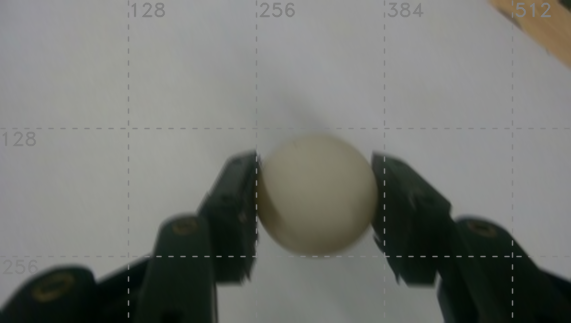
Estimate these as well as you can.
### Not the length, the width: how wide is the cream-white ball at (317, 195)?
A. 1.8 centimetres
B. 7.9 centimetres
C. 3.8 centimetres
C

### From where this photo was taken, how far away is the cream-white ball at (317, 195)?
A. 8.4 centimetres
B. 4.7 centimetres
A

